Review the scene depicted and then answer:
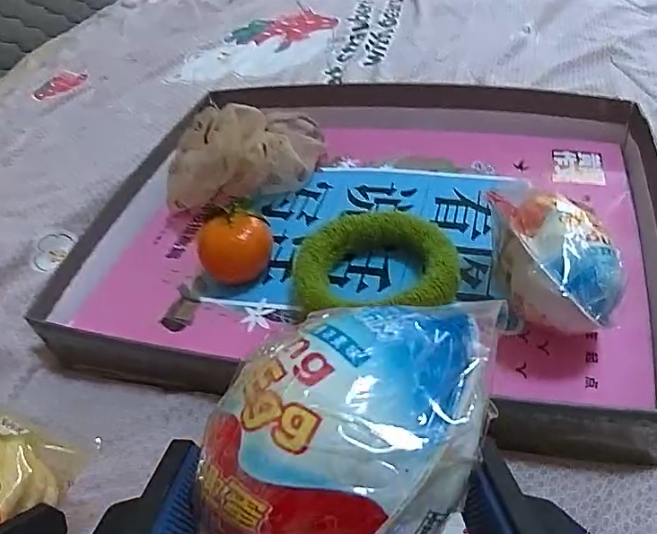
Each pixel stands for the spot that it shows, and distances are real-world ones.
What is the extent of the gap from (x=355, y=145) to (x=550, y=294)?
0.639ft

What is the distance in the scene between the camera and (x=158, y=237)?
1.052 feet

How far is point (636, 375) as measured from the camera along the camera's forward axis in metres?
0.195

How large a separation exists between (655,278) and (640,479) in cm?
9.9

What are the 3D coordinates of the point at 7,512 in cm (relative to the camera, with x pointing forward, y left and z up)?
(14.2, 10.3, -7.6)

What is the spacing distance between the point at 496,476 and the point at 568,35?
46.1cm

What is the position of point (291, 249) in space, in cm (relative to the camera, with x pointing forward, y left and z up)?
(29.0, 2.0, 0.9)

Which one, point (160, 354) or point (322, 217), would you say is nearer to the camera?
point (160, 354)

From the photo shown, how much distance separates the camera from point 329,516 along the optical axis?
8.5cm

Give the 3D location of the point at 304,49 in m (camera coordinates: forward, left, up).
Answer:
(0.485, 0.022, 0.202)

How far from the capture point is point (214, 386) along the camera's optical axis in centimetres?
22.2

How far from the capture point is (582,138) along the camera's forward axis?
31.6cm

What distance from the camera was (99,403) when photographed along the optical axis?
0.237 m

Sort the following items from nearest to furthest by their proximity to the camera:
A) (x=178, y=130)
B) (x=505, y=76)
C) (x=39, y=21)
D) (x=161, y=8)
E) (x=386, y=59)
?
(x=178, y=130), (x=505, y=76), (x=386, y=59), (x=161, y=8), (x=39, y=21)

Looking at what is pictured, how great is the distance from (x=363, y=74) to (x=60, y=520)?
1.268ft

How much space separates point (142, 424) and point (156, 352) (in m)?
0.033

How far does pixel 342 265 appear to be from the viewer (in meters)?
0.272

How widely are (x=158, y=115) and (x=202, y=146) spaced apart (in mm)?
156

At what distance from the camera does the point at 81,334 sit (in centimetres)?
23.4

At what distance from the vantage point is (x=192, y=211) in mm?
335

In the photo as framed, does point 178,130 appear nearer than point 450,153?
No

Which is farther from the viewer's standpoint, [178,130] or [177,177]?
[178,130]

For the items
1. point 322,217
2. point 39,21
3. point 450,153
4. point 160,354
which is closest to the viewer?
point 160,354
